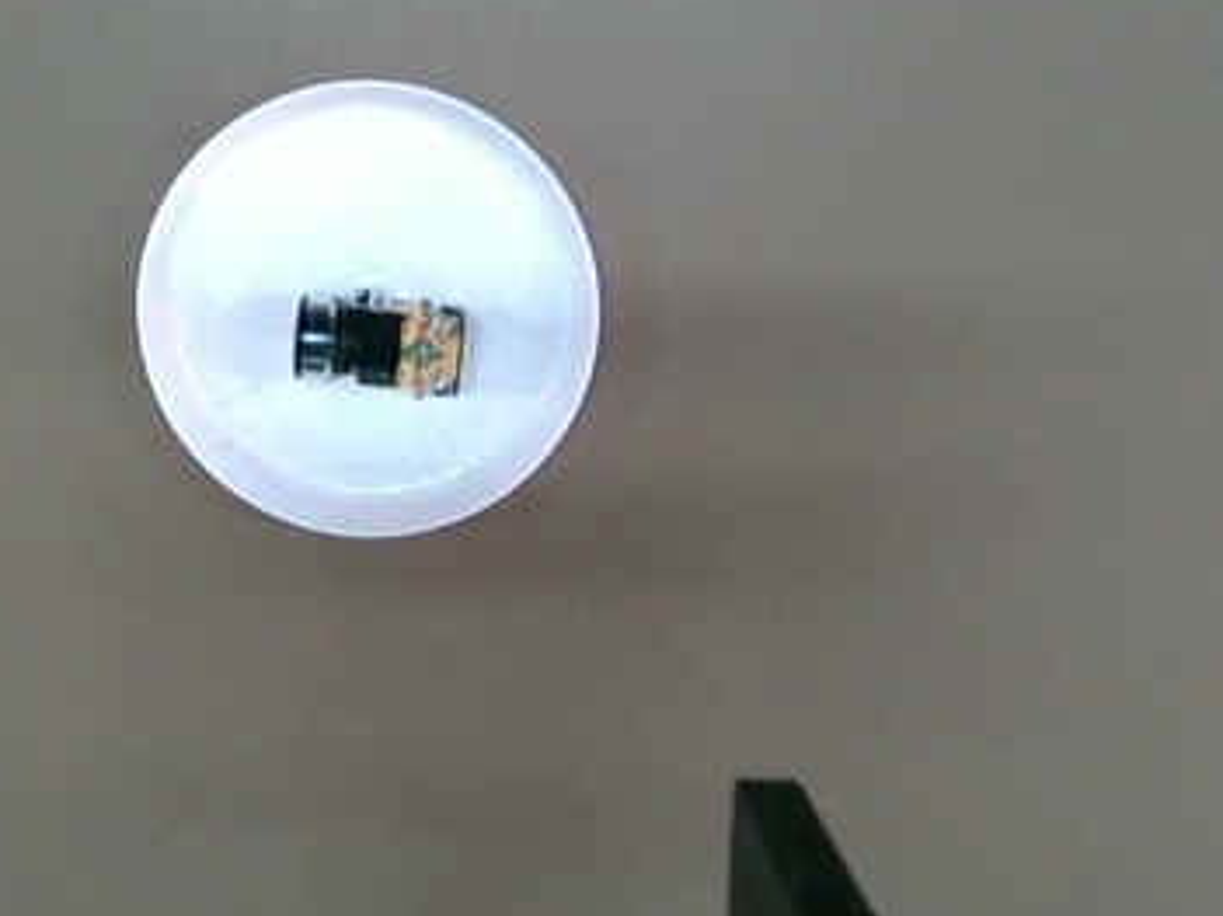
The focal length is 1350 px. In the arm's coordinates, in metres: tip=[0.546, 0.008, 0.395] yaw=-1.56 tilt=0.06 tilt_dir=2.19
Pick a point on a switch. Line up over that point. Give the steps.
Switch: at (378, 336)
Spot straight below the gripper: (449, 331)
Error right in the picture ~ -0.028 m
Error up in the picture ~ -0.001 m
Picture right, in the arm's axes = (cos(yaw), sin(yaw)) = (cos(-1.56), sin(-1.56)) = (0.011, -1.000)
Picture up, in the arm's axes = (-sin(yaw), cos(yaw)) = (1.000, 0.011)
Move = error right * picture right + error up * picture up = -0.028 * (0.011, -1.000) + (-0.001) * (1.000, 0.011) = (-0.001, 0.028) m
New position = tip + move = (0.546, 0.008) + (-0.001, 0.028) = (0.545, 0.036) m
Length of the move = sqrt((-0.001)**2 + 0.028**2) = 0.028 m
Lined up before the move (within 0.02 m)? 0.028 >= 0.02, so no
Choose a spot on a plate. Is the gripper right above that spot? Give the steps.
Plate: at (364, 471)
Spot straight below the gripper: (449, 331)
Error right in the picture ~ -0.037 m
Error up in the picture ~ -0.063 m
Picture right, in the arm's axes = (cos(yaw), sin(yaw)) = (cos(-1.56), sin(-1.56)) = (0.011, -1.000)
Picture up, in the arm's axes = (-sin(yaw), cos(yaw)) = (1.000, 0.011)
Move = error right * picture right + error up * picture up = -0.037 * (0.011, -1.000) + (-0.063) * (1.000, 0.011) = (-0.063, 0.036) m
New position = tip + move = (0.546, 0.008) + (-0.063, 0.036) = (0.483, 0.044) m
Length of the move = sqrt((-0.063)**2 + 0.036**2) = 0.073 m
Lined up (within 0.02 m)? 0.073 >= 0.02, so no
